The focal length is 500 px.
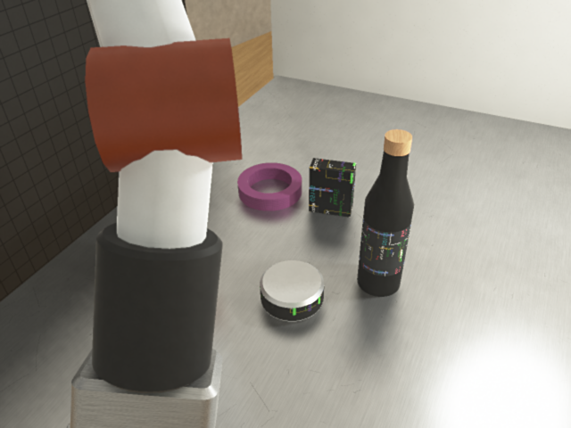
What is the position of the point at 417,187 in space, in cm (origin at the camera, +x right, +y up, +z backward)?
(23.0, 4.6, -87.7)

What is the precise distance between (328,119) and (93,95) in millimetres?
885

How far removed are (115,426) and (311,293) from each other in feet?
1.266

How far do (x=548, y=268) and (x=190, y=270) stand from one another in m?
0.628

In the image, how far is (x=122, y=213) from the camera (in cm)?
25.9

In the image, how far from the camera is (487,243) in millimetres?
760

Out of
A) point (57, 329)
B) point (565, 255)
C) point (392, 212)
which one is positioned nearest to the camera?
point (392, 212)

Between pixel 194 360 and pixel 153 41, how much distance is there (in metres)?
0.168

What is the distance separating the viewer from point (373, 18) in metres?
1.079

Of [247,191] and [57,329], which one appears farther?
[247,191]

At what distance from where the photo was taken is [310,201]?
0.815 metres

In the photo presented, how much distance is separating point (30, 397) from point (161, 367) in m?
0.404

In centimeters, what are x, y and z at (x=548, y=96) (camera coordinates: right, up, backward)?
(52.9, 23.6, -101.2)

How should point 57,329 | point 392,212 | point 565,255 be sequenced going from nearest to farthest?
point 392,212 < point 57,329 < point 565,255

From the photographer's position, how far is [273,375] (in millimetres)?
588

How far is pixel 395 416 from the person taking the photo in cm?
54.6

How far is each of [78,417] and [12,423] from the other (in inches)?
13.76

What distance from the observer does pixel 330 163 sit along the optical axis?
783 mm

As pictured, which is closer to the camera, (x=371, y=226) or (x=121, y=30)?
(x=121, y=30)

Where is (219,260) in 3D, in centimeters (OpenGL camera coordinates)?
(-3.7, -2.6, -27.6)

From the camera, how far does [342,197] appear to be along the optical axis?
79.5 centimetres

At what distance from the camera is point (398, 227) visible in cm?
60.6

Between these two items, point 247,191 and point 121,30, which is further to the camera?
point 247,191
